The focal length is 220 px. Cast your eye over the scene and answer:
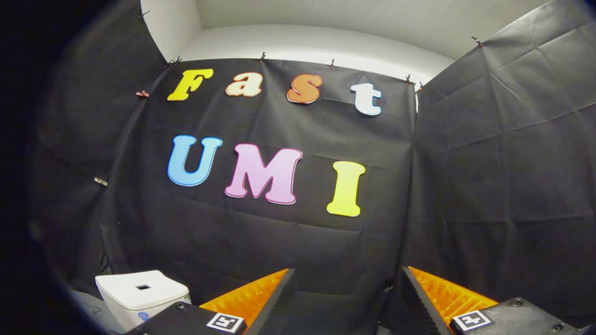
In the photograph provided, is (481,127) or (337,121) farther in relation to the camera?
(337,121)

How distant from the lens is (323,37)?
69.54 inches

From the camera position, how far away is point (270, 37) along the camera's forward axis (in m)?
1.660

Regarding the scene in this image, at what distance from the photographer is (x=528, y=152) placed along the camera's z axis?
40.4cm

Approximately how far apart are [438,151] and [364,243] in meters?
0.630

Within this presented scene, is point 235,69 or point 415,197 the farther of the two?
point 235,69

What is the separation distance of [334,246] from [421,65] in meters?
2.031

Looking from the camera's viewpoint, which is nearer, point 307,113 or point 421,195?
point 421,195

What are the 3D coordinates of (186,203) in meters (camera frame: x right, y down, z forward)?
(-0.589, 0.193, 1.008)

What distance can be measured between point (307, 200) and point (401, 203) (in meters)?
0.478

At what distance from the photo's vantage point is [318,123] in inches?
46.65

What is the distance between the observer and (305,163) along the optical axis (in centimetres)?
108.2

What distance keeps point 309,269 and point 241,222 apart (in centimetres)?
40.1

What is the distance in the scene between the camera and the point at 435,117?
973 mm

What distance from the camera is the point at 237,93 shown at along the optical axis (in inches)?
50.63

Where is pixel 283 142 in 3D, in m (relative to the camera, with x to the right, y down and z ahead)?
(-0.080, -0.151, 1.137)

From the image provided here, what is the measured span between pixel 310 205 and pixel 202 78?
1.278 m

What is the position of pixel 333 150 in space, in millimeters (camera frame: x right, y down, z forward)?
(182, -99, 1106)

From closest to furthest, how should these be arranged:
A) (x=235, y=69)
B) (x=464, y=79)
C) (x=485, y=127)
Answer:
(x=485, y=127) → (x=464, y=79) → (x=235, y=69)

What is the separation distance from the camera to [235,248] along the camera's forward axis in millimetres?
924

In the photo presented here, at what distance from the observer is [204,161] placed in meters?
1.098

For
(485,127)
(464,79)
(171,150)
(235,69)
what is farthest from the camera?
(235,69)

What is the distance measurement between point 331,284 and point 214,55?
2.020 m
